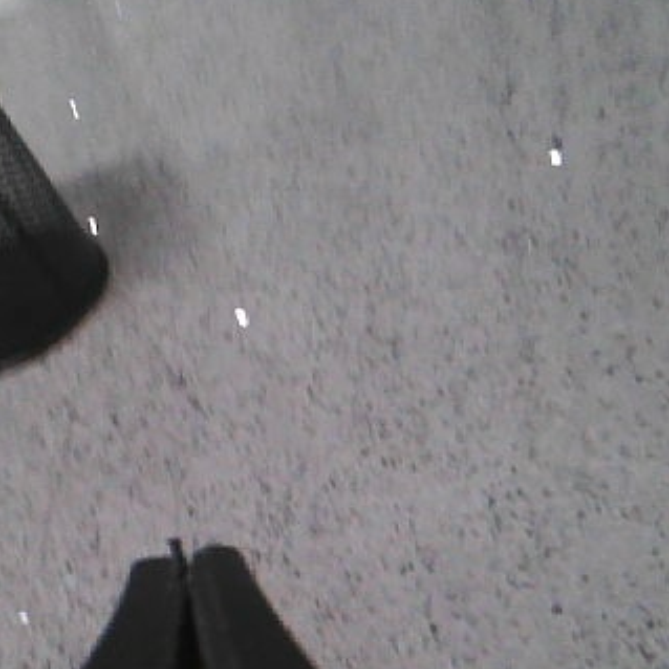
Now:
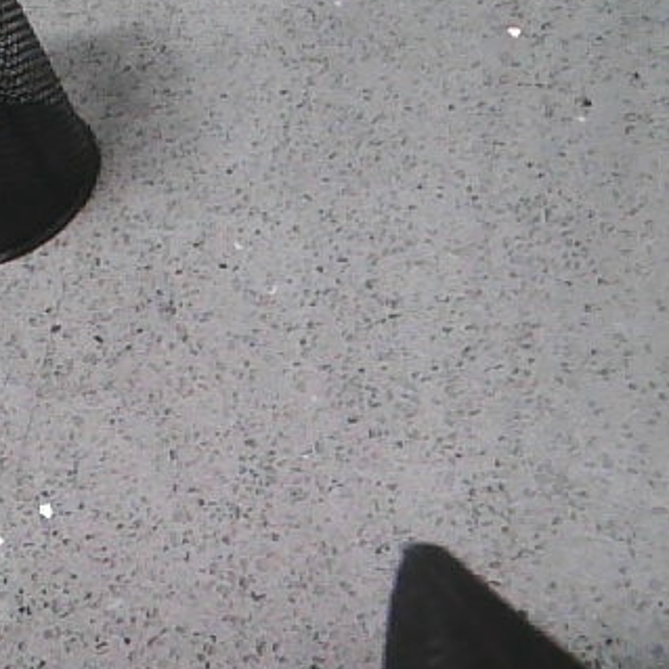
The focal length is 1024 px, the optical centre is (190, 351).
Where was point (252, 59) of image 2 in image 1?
[243, 160]
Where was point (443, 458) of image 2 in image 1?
[458, 473]
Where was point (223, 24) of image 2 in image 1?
[214, 136]
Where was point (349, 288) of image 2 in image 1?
[350, 335]
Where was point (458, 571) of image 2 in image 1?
on the gripper
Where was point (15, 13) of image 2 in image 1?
[7, 128]
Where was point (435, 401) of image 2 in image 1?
[444, 423]
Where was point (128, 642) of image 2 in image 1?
out of view
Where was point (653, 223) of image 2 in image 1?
[637, 232]
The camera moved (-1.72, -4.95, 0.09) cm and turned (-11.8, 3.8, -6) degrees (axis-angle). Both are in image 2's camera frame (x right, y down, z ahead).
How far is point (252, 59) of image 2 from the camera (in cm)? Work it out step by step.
Same point in image 1: (243, 160)
Lens distortion: small
Without the rotation = (243, 160) rotated by (11.8, -3.8, 6) degrees = (208, -66)
Disparity in y = -66 - 59 = -125 px
Pixels from centre = -66 - 351 = -417 px
Depth = (focal length * move down - pixels from centre * move ahead) / disparity = (1024 * (-4.95) - (-417) * 0.09) / (-125) = (-5068.8 - (-37.53)) / (-125) = -5031.27 / (-125) = 40.3 cm
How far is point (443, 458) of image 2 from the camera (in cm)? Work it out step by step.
Same point in image 1: (458, 473)
Lens distortion: small
Without the rotation = (458, 473) rotated by (11.8, -3.8, 6) degrees = (382, 285)
Disparity in y = 285 - 458 = -173 px
Pixels from centre = 285 - 351 = -66 px
Depth = (focal length * move down - pixels from centre * move ahead) / disparity = (1024 * (-4.95) - (-66) * 0.09) / (-173) = (-5068.8 - (-5.94)) / (-173) = -5062.86 / (-173) = 29.3 cm
